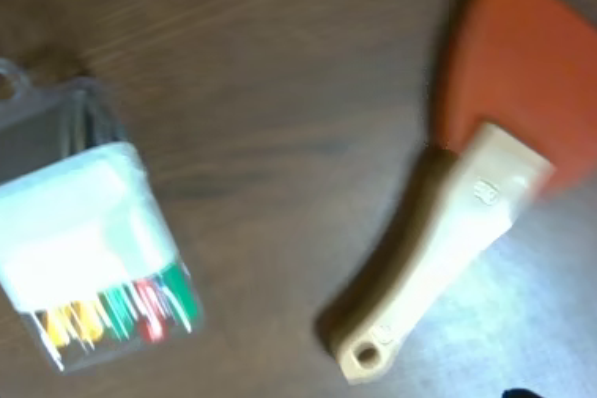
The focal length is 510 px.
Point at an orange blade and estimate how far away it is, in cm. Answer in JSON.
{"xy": [542, 79], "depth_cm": 20.6}
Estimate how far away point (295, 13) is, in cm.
20.1
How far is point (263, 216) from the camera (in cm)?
22.7
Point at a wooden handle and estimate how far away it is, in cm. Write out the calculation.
Position in the image: (496, 176)
Edges: (350, 382), (520, 143)
Size in pixels = sqrt((520 - 350)**2 + (382 - 143)**2) = 293 px
True size ~ 12.8 cm
Depth = focal length * true size / size in pixels = 510 * 12.8 / 293 = 22.3 cm
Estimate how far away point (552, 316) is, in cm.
25.5
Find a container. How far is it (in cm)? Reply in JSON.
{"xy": [43, 173], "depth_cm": 18.5}
